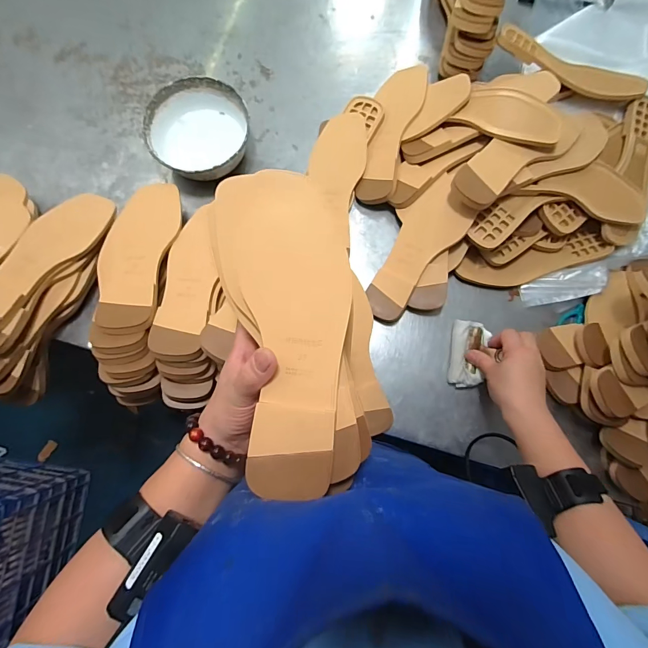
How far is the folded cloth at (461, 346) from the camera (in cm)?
54.0
